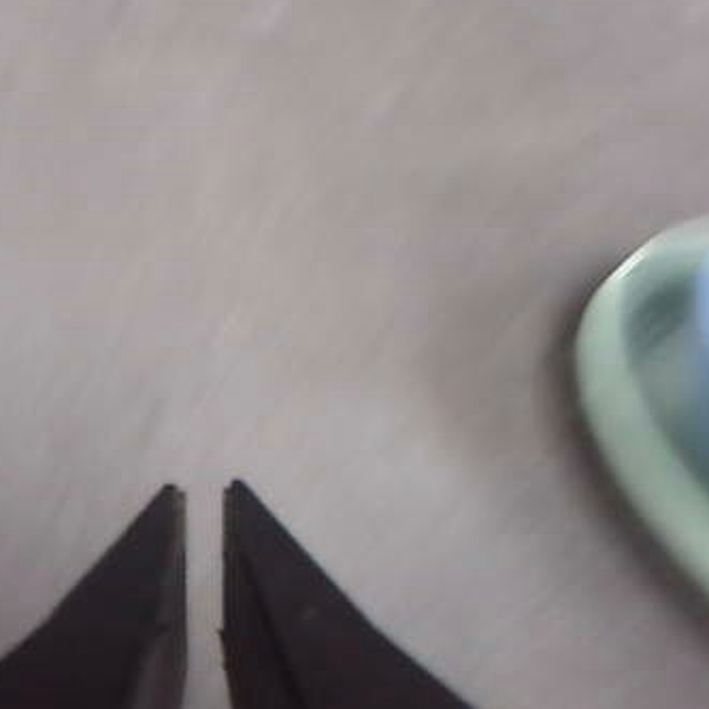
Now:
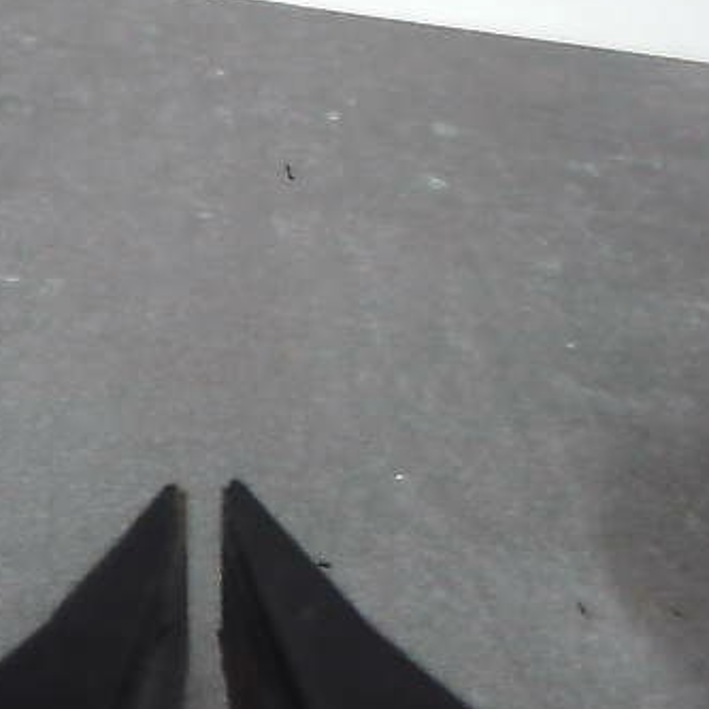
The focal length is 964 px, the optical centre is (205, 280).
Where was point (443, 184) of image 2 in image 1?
[277, 17]
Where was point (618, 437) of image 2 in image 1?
[435, 274]
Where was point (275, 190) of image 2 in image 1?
[100, 33]
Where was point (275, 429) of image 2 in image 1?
[103, 295]
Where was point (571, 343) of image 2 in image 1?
[395, 182]
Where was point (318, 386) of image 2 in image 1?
[146, 246]
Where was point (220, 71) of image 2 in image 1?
out of view
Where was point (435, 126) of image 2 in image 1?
out of view
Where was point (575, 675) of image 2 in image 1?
[386, 508]
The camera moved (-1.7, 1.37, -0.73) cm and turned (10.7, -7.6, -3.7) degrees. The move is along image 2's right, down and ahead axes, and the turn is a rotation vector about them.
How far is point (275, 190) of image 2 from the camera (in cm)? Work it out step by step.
Same point in image 1: (100, 33)
Lens distortion: small
With the camera's turn undone = (100, 33) rotated by (-10.7, 7.6, 3.7) degrees = (240, 217)
Shift in x = 240 − 275 = -35 px
Pixels from centre = 240 − 205 = 35 px
Depth = (focal length × move right − pixels from centre × move ahead) / shift = (964 × (-1.7) − 35 × (-0.73)) / (-35) = (-1638.8 − (-25.55)) / (-35) = -1613.25 / (-35) = 46.1 cm
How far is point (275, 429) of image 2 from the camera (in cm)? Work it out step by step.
Same point in image 1: (103, 295)
Lens distortion: small
With the camera's turn undone = (103, 295) rotated by (-10.7, 7.6, 3.7) degrees = (224, 475)
Shift in x = 224 − 275 = -51 px
Pixels from centre = 224 − 205 = 19 px
Depth = (focal length × move right − pixels from centre × move ahead) / shift = (964 × (-1.7) − 19 × (-0.73)) / (-51) = (-1638.8 − (-13.87)) / (-51) = -1624.93 / (-51) = 31.9 cm
